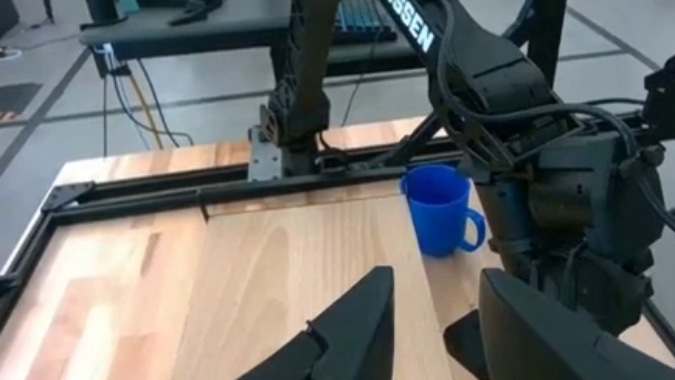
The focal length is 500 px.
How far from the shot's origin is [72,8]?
4.434 meters

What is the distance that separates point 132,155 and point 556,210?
31.22 inches

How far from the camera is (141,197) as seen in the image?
812mm

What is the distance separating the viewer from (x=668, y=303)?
1.464 m

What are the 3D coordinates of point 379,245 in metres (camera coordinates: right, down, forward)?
(0.039, 0.051, 0.460)

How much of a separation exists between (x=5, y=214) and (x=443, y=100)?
240.7cm

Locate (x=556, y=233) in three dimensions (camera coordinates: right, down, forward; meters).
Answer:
(0.149, 0.030, 0.329)

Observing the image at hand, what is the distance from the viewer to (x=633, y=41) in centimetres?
288.2

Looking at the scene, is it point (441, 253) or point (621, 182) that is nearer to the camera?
point (621, 182)

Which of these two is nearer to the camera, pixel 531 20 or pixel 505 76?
pixel 505 76

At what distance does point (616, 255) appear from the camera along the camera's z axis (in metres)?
0.293

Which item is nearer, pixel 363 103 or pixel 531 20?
pixel 531 20

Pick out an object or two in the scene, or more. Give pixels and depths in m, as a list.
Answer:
- mug (438, 208): 0.591 m

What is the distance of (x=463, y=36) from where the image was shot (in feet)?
1.191

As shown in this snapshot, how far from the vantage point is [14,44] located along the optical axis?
155.59 inches

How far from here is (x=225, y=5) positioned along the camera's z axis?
1.108m

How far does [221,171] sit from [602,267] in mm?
643
